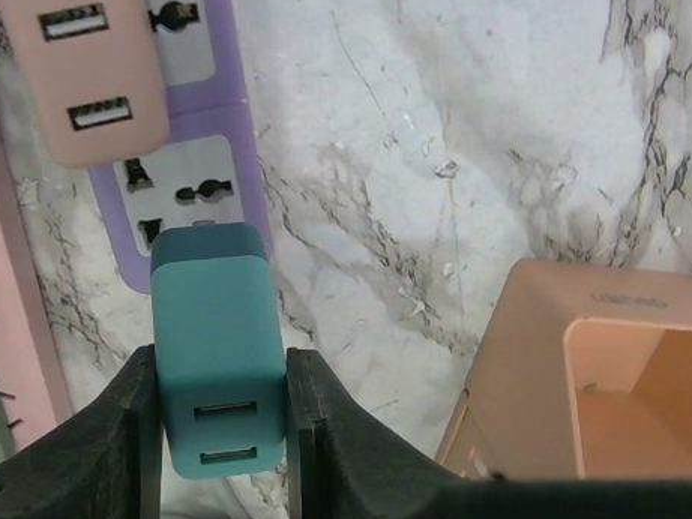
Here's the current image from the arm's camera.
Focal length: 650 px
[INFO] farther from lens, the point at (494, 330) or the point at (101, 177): The point at (494, 330)
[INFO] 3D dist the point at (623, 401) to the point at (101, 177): 24.4 centimeters
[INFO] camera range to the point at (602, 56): 23.1 centimeters
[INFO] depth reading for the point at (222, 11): 16.9 centimeters
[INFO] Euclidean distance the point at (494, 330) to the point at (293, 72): 13.4 centimeters
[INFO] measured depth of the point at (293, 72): 20.8 centimeters
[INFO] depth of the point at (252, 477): 29.1 centimeters
